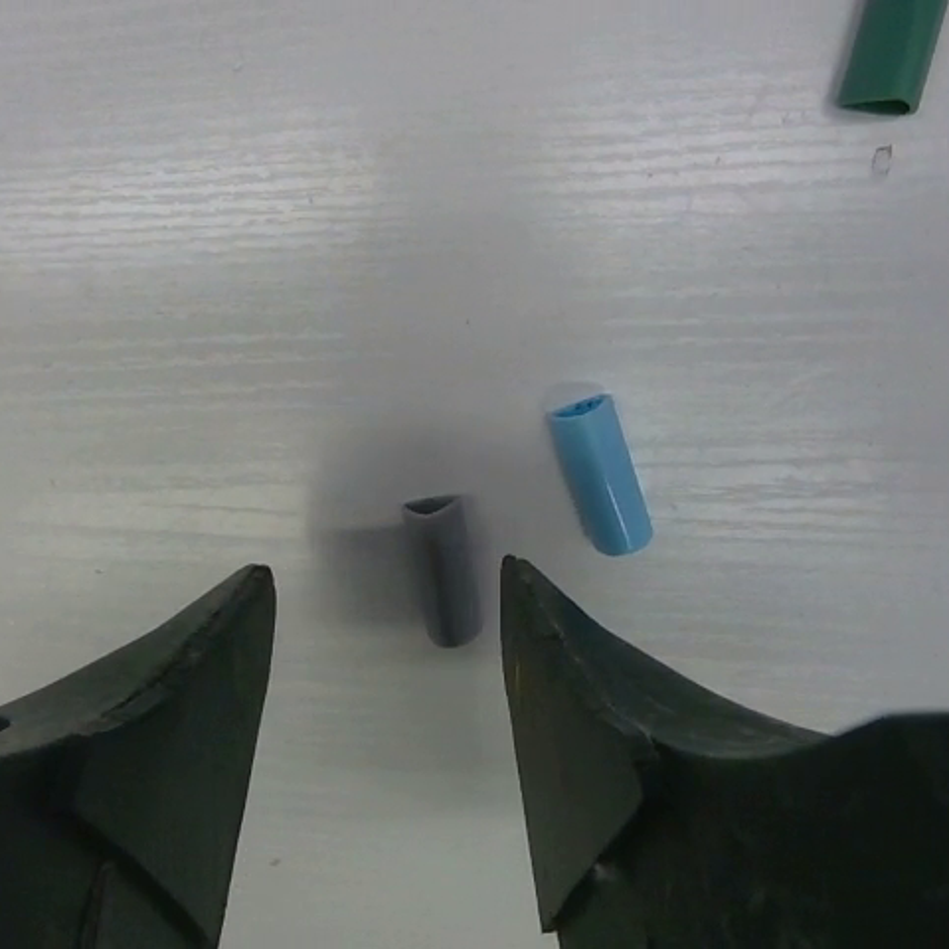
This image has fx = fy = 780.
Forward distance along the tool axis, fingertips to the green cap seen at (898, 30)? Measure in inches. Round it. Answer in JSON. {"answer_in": 2}
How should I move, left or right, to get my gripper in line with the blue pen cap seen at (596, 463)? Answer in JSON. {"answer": "right"}
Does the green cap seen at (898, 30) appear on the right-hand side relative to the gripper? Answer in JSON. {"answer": true}
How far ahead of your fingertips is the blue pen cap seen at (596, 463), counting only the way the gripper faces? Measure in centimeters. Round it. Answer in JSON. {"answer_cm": 2}
